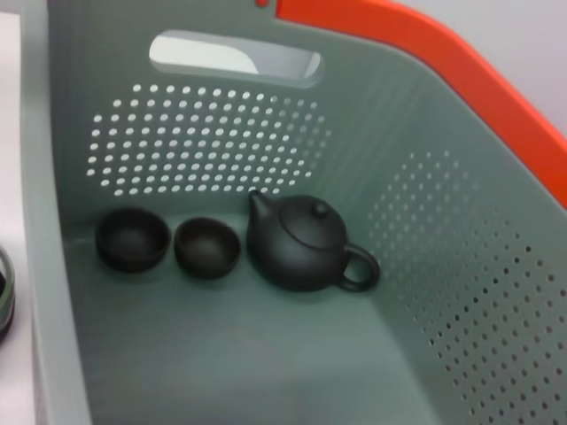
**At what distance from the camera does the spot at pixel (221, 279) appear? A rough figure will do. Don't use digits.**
fifteen inches

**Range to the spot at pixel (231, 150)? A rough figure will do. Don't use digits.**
fifteen inches

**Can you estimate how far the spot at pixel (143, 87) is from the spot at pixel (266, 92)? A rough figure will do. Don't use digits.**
three inches

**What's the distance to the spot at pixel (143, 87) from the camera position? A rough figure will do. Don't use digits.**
twelve inches

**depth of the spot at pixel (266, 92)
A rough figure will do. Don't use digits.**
fourteen inches

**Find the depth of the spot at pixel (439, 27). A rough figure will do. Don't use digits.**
thirteen inches

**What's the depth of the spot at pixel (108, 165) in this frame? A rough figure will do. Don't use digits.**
thirteen inches

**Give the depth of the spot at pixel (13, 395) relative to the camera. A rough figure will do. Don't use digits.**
eleven inches

